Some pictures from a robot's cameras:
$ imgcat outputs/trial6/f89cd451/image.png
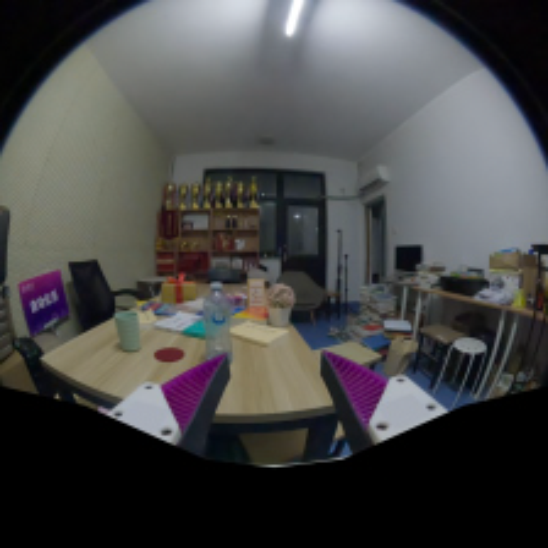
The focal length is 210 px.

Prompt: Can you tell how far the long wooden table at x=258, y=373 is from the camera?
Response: Its depth is about 1.6 feet.

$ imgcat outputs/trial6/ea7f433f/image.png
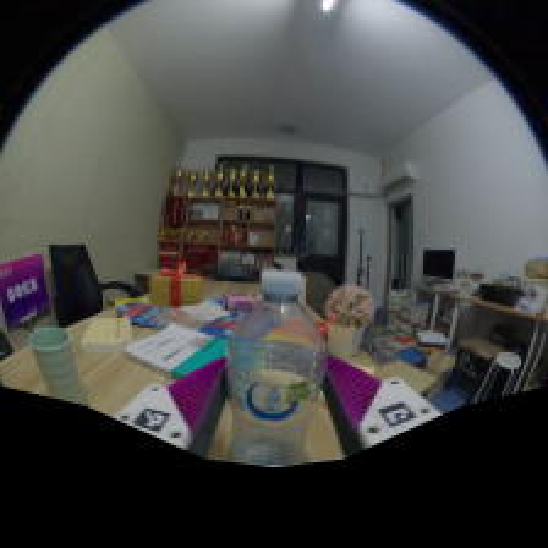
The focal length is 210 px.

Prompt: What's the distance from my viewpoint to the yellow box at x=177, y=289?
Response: Depth: 2.4 feet.

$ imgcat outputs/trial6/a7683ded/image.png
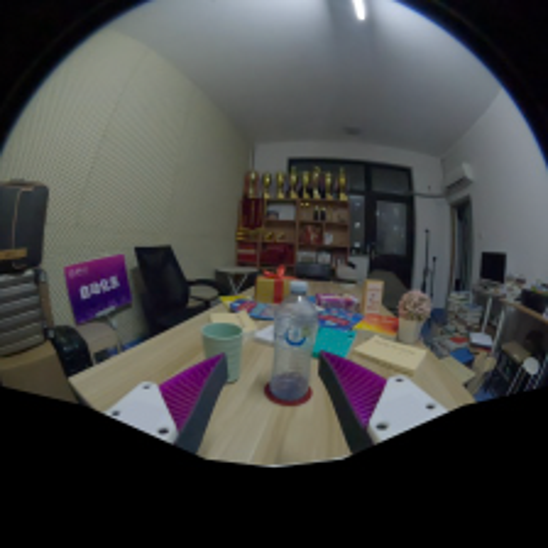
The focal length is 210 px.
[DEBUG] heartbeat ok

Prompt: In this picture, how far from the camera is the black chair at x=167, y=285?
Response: The camera is 5.2 feet from the black chair at x=167, y=285.

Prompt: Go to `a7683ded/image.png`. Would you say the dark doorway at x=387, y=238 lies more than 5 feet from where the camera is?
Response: Yes.

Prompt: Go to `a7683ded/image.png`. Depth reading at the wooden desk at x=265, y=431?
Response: The wooden desk at x=265, y=431 sits about 0.8 feet away.

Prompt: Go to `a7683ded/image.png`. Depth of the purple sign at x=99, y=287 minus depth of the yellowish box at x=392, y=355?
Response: It's 2.2 feet farther away.

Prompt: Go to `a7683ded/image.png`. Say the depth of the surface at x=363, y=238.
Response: Maybe 11.3 feet.

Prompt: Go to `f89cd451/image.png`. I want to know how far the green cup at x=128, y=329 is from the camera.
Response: I'd estimate 1.6 feet.

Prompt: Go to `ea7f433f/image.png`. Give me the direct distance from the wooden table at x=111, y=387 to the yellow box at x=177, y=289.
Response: Around 1.7 feet.

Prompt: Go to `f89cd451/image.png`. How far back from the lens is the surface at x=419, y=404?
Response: Approximately 0.2 feet.

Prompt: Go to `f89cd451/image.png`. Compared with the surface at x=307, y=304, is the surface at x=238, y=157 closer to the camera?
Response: No.

